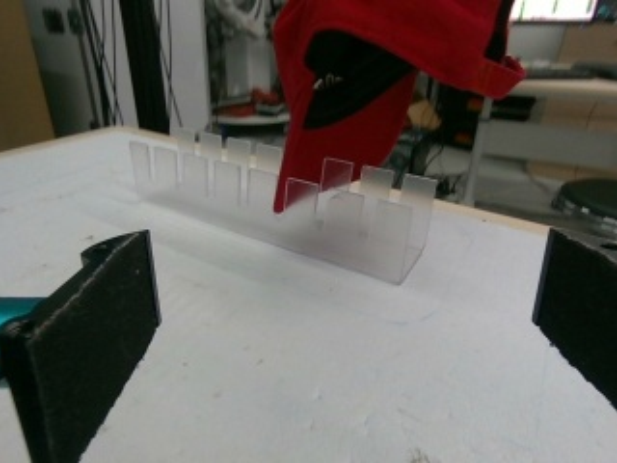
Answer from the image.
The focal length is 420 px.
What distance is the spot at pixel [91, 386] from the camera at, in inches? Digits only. 2.6
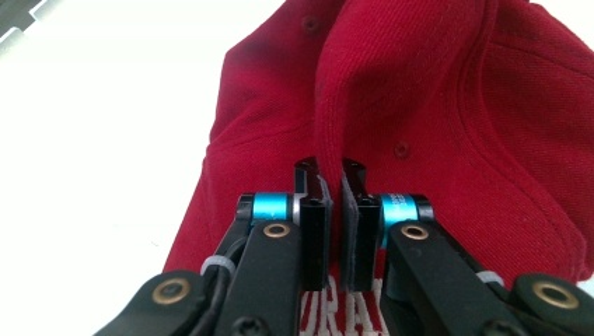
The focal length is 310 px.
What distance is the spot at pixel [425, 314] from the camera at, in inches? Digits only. 2.1
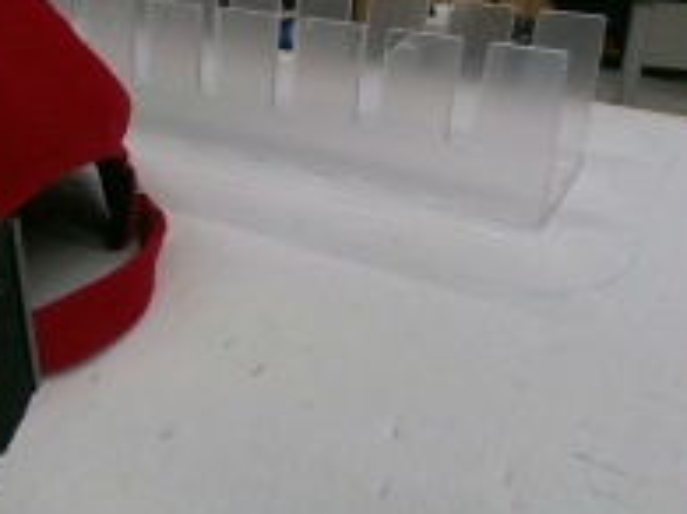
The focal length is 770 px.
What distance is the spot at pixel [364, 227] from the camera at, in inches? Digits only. 11.3
